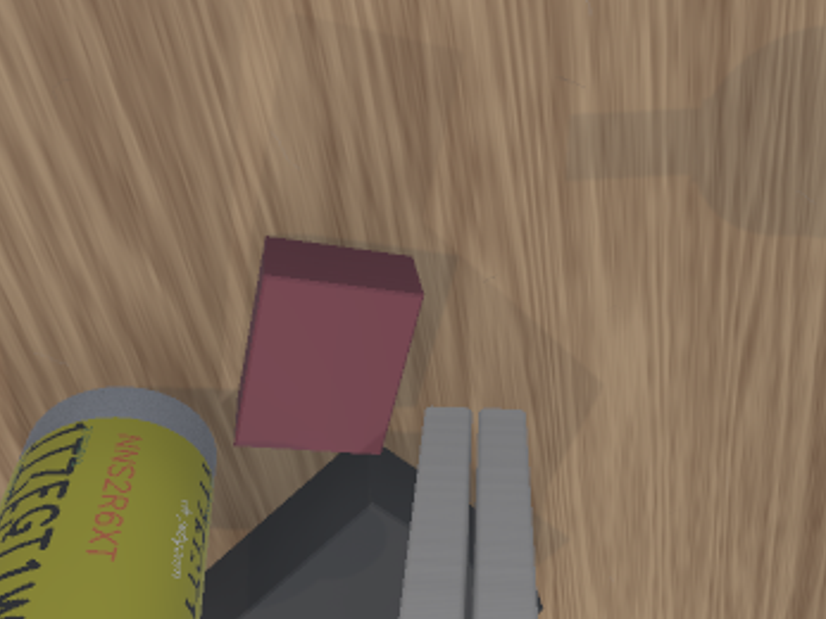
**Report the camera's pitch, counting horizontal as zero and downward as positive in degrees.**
57

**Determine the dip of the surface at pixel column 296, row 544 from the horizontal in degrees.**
90

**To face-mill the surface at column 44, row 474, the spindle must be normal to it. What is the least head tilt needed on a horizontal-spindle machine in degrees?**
0

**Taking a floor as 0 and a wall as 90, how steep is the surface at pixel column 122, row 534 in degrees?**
90

